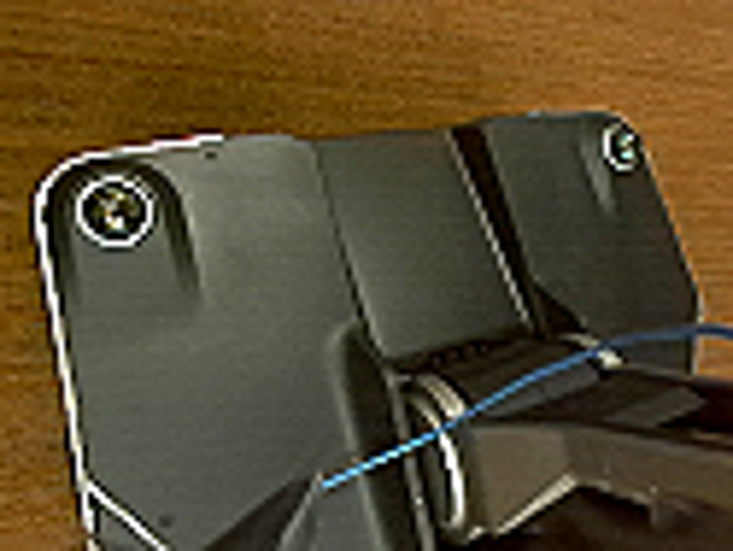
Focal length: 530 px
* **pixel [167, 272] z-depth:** 16.8 in
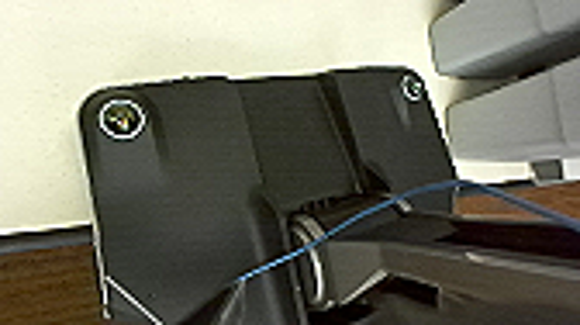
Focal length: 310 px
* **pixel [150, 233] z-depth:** 16.0 in
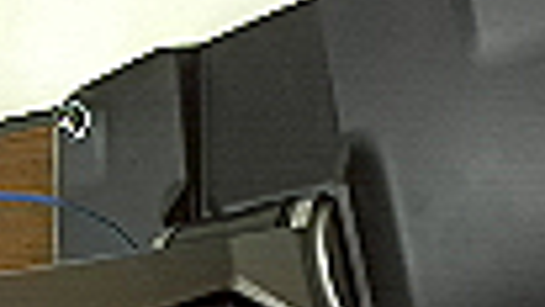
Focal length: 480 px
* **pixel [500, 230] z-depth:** 15.4 in
